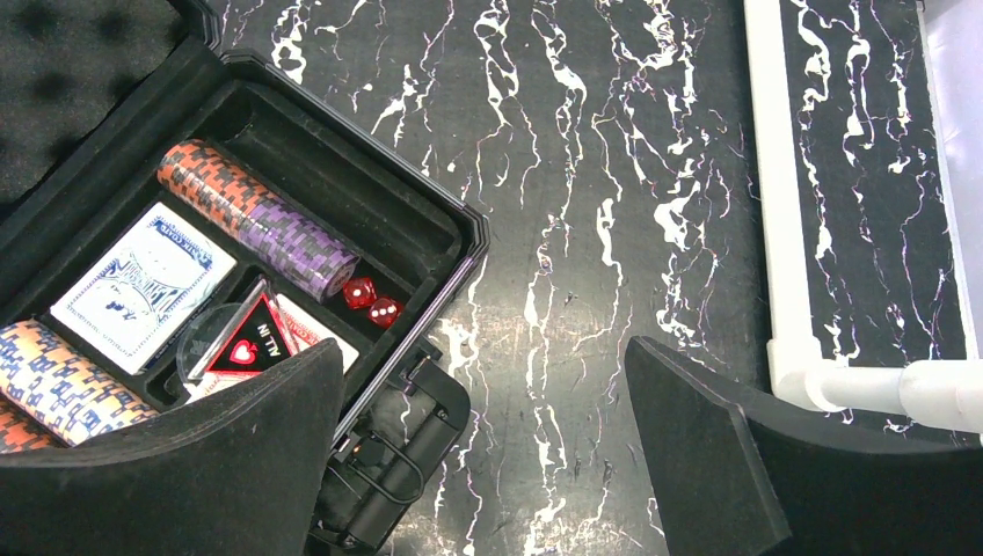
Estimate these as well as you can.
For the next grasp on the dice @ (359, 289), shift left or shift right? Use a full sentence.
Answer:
Relative to the end effector, the dice @ (359, 289) falls on the left.
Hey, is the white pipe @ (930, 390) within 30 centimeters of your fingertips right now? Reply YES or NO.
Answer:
YES
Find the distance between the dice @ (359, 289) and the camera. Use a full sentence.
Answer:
In camera coordinates, the dice @ (359, 289) has a depth of 33.0 centimeters.
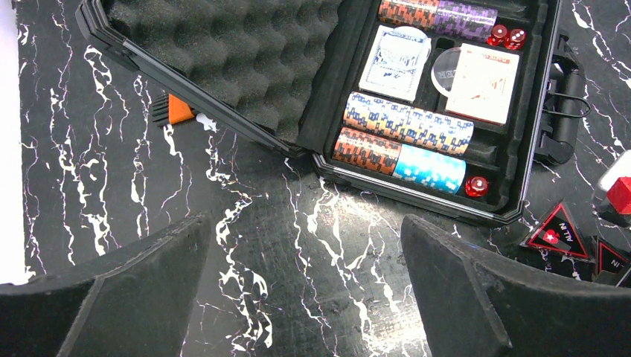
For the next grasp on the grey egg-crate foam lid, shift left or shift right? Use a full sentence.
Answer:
Relative to the end effector, the grey egg-crate foam lid falls on the left.
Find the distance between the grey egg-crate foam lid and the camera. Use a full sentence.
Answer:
In camera coordinates, the grey egg-crate foam lid has a depth of 29.1 centimeters.
